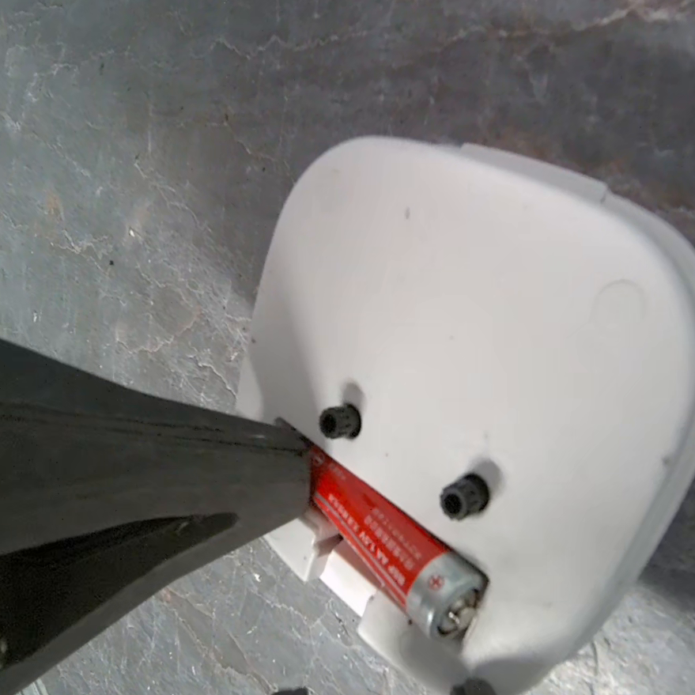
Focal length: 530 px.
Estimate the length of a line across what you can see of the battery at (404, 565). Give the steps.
Real size ≈ 4.2 cm
Endpoints: (311, 494), (473, 618)
Size in pixels = √((473 - 311)² + (618 - 494)²) = 204 px
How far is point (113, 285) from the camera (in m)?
0.232
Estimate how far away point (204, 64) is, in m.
0.180
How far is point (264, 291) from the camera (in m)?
0.123
